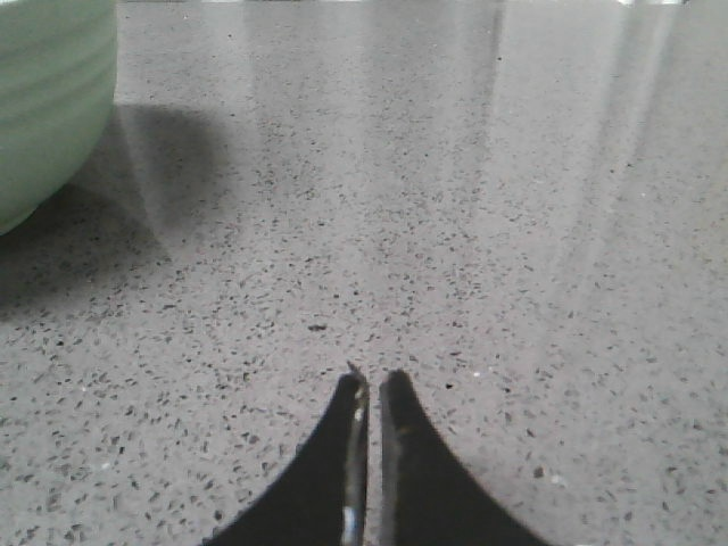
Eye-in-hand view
Question: From the camera's point of view, is pixel 81,146 more than 4 in away? Reply YES or NO.
Answer: YES.

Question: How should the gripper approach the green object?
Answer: Move left slowly until more of it is in view, then approach gently so it isn't knocked over.

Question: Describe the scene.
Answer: A grey speckled surface fills most of the view, with a pale green rounded object partly visible at the upper left. Dark gripper fingers reach in from the bottom edge. The rest of the surface looks clear.

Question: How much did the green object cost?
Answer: The photo can't show what the green object cost.

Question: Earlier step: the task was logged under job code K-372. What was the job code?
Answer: K-372

